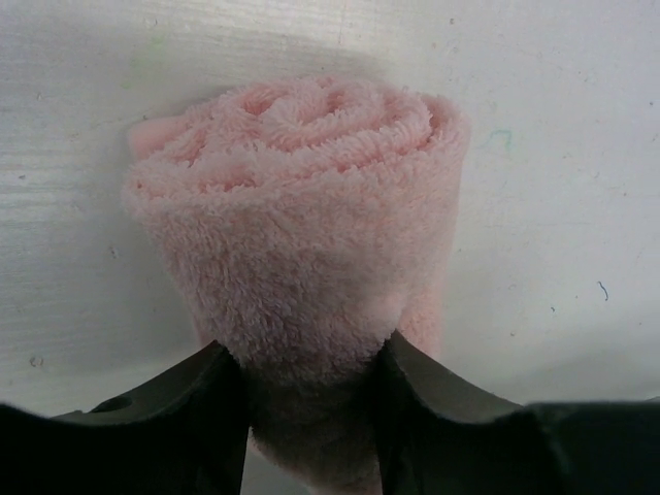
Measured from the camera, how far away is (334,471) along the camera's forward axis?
0.396 feet

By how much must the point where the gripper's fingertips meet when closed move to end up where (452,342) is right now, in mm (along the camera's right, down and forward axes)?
(71, 25, 69)

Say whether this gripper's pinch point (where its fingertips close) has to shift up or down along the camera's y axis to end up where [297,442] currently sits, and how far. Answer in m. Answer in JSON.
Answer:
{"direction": "down", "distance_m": 0.032}

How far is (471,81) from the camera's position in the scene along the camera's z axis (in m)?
0.156

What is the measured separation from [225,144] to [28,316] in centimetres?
8.7

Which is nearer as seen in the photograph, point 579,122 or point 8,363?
point 8,363

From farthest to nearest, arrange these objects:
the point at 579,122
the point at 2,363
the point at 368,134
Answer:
the point at 579,122, the point at 2,363, the point at 368,134

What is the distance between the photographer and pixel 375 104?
110 mm

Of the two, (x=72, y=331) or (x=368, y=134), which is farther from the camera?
(x=72, y=331)

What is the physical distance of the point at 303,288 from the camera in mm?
99

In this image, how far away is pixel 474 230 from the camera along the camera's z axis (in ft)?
0.622

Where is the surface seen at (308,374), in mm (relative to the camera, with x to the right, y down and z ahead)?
(-7, 33, 108)

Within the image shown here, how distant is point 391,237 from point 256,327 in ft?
0.135

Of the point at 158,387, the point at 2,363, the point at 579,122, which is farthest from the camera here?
the point at 579,122

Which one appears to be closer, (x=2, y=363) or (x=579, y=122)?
(x=2, y=363)

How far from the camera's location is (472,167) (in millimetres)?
174

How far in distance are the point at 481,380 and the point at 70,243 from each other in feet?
0.733

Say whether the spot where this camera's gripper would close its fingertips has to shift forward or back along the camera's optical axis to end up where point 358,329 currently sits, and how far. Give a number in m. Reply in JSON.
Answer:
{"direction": "back", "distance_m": 0.042}

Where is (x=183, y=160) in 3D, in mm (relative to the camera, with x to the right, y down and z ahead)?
(-40, -23, 104)

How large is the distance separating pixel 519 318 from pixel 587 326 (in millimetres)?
73

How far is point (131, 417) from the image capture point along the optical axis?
0.198ft

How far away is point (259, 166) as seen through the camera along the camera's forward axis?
3.81 inches

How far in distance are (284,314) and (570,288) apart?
0.210 m

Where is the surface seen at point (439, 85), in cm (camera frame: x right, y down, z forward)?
(3.9, -6.3, 15.1)

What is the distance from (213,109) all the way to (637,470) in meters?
0.115

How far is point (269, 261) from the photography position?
0.313 ft

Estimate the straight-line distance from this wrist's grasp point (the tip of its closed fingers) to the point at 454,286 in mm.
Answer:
84
